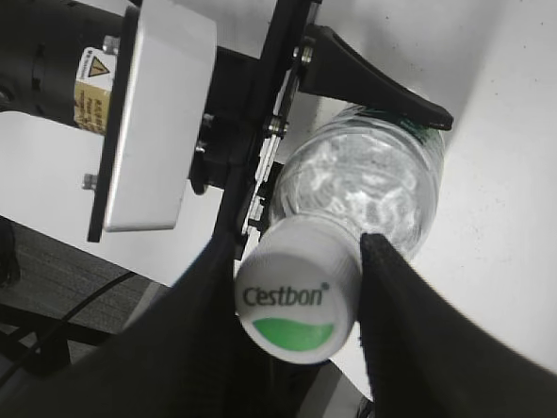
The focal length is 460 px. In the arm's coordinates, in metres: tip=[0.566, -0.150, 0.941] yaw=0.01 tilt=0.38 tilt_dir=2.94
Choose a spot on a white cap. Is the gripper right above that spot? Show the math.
White cap: at (298, 302)
Spot straight below the gripper: (299, 271)
Error right in the image ≈ 0.004 m
Error up in the image ≈ 0.000 m
Image right, in the arm's axes = (cos(yaw), sin(yaw)) = (cos(0.01), sin(0.01)) = (1.000, 0.010)
Image up, in the arm's axes = (-sin(yaw), cos(yaw)) = (-0.010, 1.000)
Move = error right · image right + error up · image up = 0.004 · (1.000, 0.010) + 0.000 · (-0.010, 1.000) = (0.004, 0.000) m
New position = tip + move = (0.566, -0.150) + (0.004, 0.000) = (0.570, -0.150) m
Length of the move = √(0.004² + 0.000²) = 0.004 m
Lined up (within 0.02 m)? 0.004 < 0.02, so yes
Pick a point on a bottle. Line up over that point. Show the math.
Bottle: at (362, 186)
Spot straight below the gripper: (299, 271)
Error right in the image ≈ 0.005 m
Error up in the image ≈ 0.008 m
Image right, in the arm's axes = (cos(yaw), sin(yaw)) = (cos(0.01), sin(0.01)) = (1.000, 0.010)
Image up, in the arm's axes = (-sin(yaw), cos(yaw)) = (-0.010, 1.000)
Move = error right · image right + error up · image up = 0.005 · (1.000, 0.010) + 0.008 · (-0.010, 1.000) = (0.005, 0.008) m
New position = tip + move = (0.566, -0.150) + (0.005, 0.008) = (0.571, -0.142) m
Length of the move = √(0.005² + 0.008²) = 0.009 m
Lined up before moving (within 0.02 m)? 0.009 < 0.02, so yes
